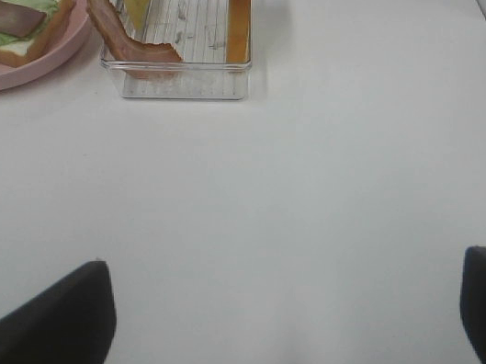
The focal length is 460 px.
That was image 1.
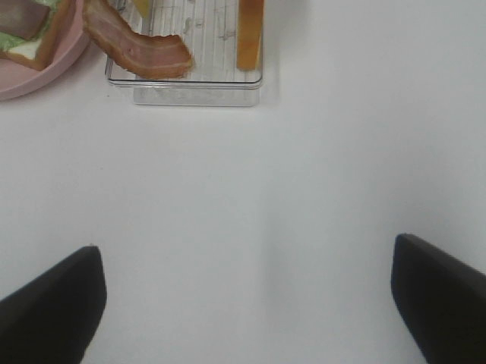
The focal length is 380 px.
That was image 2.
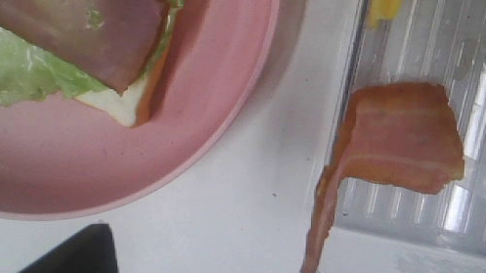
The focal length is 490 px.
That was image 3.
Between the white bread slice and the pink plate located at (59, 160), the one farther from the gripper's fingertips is the pink plate.
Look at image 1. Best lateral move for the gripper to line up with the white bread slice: left.
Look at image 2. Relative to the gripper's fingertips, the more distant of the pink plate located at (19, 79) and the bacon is the pink plate.
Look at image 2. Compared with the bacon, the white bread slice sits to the left in the photo.
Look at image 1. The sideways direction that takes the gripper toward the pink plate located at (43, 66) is left.
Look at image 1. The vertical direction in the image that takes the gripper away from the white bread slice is down.
